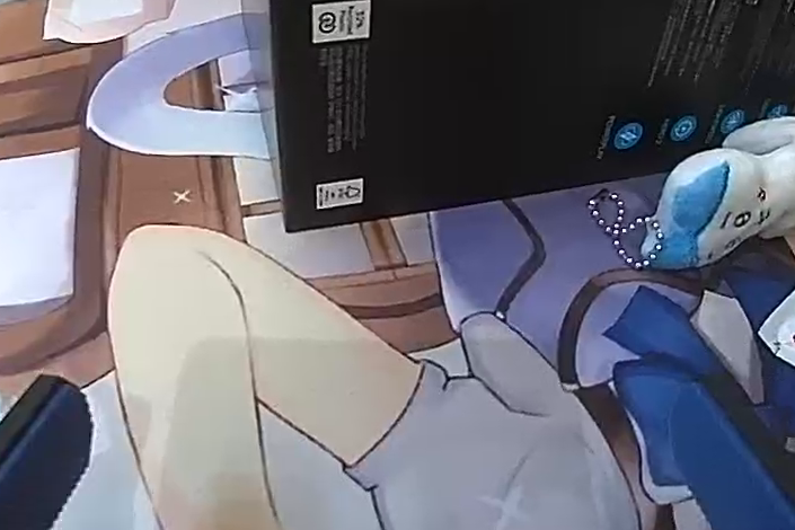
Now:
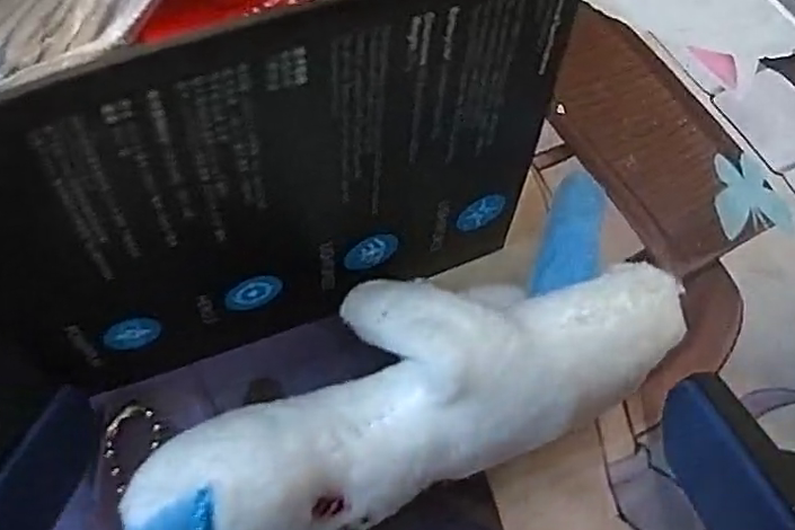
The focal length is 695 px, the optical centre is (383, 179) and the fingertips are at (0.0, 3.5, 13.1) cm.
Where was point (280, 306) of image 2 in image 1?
[688, 143]
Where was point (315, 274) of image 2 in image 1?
[710, 125]
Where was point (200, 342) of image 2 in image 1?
[647, 158]
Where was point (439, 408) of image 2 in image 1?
out of view
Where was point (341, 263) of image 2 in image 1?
[720, 122]
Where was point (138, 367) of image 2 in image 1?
[615, 167]
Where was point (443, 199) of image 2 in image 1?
[767, 97]
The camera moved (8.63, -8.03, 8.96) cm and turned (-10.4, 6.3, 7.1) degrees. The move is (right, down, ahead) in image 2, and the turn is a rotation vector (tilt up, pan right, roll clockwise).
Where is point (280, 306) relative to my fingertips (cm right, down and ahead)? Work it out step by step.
Match in image 1: (688, 143)
Lens distortion: large, but it has little effect on this depth
Without the rotation = (688, 143) rotated by (10.4, -6.3, -7.1) degrees = (594, -15)
Shift in y = -15 - 306 = -321 px
Pixels from centre = -15 - 179 = -194 px
Depth = (focal length * move down - pixels from centre * move ahead) / shift = (695 * (-8.03) - (-194) * 8.96) / (-321) = (-5580.85 - (-1738.24)) / (-321) = -3842.61 / (-321) = 12.0 cm
Right of the camera = (x - centre x) * depth / focal length = (280 - 383) * 12.0 / 695 = -1.8 cm
Down from the camera = (y - centre y) * depth / focal length = (306 - 179) * 12.0 / 695 = 2.2 cm
From the fingertips = (right, down, depth) - fingertips = (-1.8, 2.2, 12.0) - (0.0, 3.5, 13.1) = (-1.8, -1.3, -1.1) cm
Between the fingers? maybe
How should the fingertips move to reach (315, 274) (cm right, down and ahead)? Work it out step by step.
Match in image 1: (710, 125)
Lens distortion: large, but it has little effect on this depth
Without the rotation = (710, 125) rotated by (10.4, -6.3, -7.1) degrees = (614, -35)
Shift in y = -35 - 274 = -309 px
Pixels from centre = -35 - 179 = -214 px
Depth = (focal length * move down - pixels from centre * move ahead) / shift = (695 * (-8.03) - (-214) * 8.96) / (-309) = (-5580.85 - (-1917.44)) / (-309) = -3663.41 / (-309) = 11.9 cm
Right of the camera = (x - centre x) * depth / focal length = (315 - 383) * 11.9 / 695 = -1.2 cm
Down from the camera = (y - centre y) * depth / focal length = (274 - 179) * 11.9 / 695 = 1.6 cm
From the fingertips = (right, down, depth) - fingertips = (-1.2, 1.6, 11.9) - (0.0, 3.5, 13.1) = (-1.2, -1.9, -1.2) cm
Between the fingers? no
